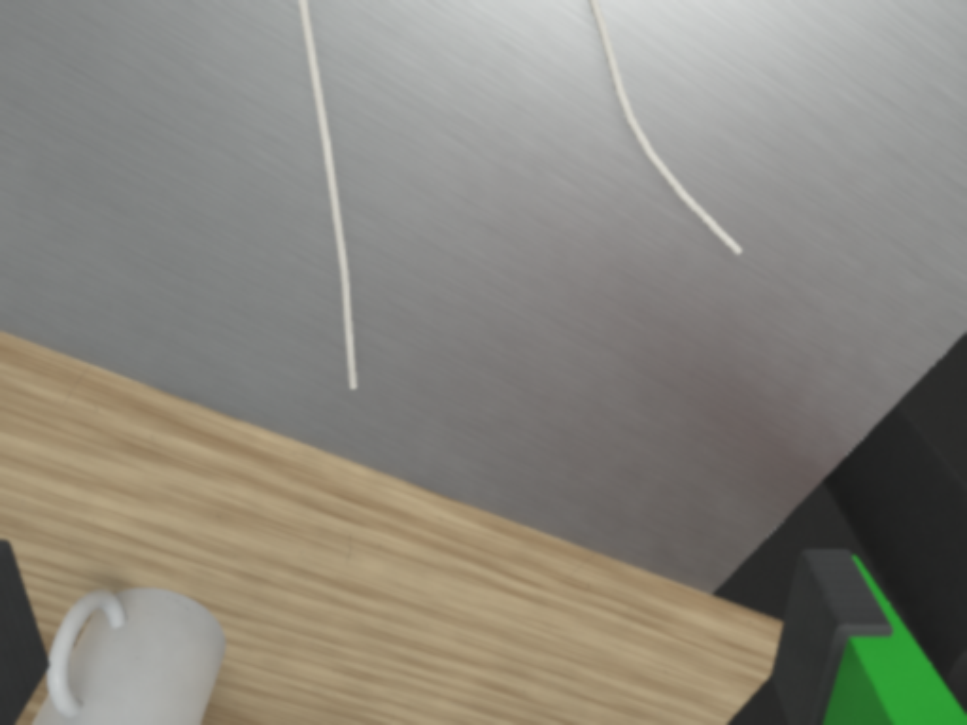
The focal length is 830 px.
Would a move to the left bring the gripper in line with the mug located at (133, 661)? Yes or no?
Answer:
yes
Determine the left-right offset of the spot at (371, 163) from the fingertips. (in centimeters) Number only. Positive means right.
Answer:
-4.4
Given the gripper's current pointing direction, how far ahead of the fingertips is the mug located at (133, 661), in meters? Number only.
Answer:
0.238
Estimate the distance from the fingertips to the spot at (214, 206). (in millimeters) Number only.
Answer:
318
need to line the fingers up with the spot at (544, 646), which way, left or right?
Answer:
right
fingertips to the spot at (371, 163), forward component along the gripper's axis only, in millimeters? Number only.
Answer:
293
